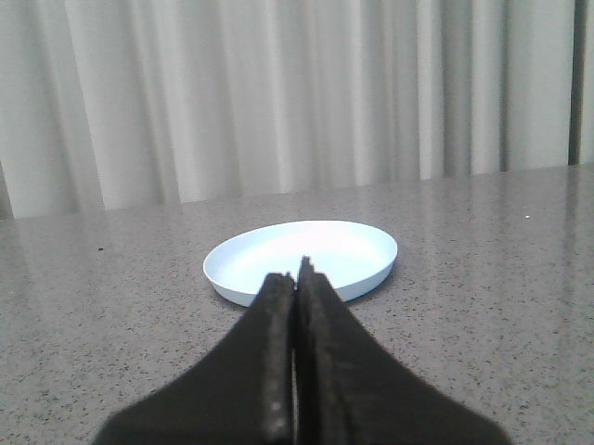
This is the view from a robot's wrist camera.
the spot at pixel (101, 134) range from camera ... 0.73m
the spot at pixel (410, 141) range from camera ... 0.76m
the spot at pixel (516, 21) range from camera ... 0.73m
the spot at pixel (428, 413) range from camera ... 0.06m
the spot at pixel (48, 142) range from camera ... 0.75m
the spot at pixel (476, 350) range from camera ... 0.29m
